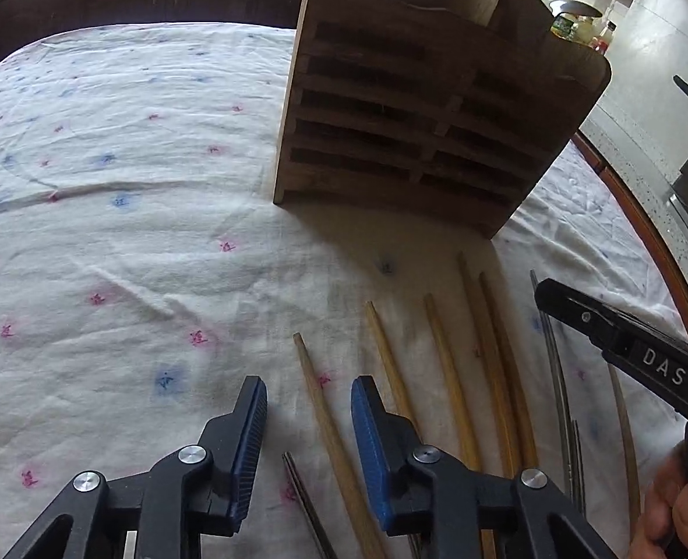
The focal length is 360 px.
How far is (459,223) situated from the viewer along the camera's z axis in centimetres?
23.3

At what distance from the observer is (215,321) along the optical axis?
0.144 meters

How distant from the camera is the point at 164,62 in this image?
269mm

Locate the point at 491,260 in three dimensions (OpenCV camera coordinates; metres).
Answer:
(0.097, -0.013, 0.223)

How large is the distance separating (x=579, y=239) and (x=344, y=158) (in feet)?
0.812

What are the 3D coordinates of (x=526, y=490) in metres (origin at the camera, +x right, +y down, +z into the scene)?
(0.044, 0.048, 0.066)

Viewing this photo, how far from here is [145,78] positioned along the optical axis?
243 millimetres

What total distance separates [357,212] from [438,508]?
0.555 feet

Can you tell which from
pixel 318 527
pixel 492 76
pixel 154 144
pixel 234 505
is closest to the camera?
pixel 234 505

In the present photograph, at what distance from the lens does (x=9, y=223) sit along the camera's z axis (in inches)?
5.26

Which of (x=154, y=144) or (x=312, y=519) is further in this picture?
(x=154, y=144)

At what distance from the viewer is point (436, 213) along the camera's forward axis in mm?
221

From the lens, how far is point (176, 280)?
149 millimetres

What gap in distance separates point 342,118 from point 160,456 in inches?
6.42

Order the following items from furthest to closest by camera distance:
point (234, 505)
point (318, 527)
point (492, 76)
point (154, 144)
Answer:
point (154, 144)
point (492, 76)
point (318, 527)
point (234, 505)

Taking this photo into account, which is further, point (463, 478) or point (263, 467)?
point (263, 467)

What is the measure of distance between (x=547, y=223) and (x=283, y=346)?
257mm

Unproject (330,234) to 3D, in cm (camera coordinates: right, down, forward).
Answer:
(-0.7, -2.4, 19.2)

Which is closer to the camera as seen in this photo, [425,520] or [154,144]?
[425,520]

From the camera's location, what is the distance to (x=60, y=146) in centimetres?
17.5

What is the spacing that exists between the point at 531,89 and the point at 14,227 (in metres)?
0.278

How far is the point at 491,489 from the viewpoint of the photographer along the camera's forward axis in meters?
0.072

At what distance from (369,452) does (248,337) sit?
0.076m
